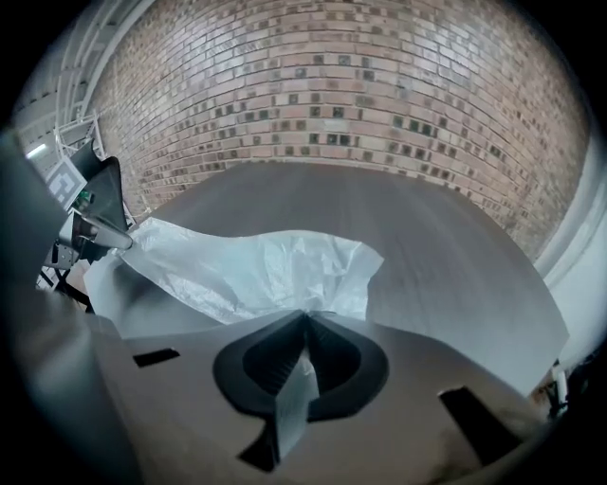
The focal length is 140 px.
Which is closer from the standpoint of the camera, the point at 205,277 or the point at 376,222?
the point at 205,277

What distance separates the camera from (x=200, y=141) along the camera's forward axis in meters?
0.638

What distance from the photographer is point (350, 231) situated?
0.729ft

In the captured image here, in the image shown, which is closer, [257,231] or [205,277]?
[205,277]

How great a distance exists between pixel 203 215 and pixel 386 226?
0.363 m

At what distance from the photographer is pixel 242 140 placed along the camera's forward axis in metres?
0.618

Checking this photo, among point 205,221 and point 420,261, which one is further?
point 205,221

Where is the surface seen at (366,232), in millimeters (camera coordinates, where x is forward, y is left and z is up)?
(221, -102, 10)

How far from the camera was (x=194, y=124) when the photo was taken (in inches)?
22.51

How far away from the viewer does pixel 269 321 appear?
0.078 metres

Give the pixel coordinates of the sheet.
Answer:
[256,270]

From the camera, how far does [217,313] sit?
13.0cm

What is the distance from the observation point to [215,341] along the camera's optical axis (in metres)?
0.052

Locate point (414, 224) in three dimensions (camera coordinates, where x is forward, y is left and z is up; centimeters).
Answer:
(24.4, -22.3, 3.0)

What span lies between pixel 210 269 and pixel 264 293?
0.079m

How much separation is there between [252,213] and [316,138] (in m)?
0.526

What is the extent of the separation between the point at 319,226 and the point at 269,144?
0.618m

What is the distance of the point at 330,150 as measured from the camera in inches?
23.03
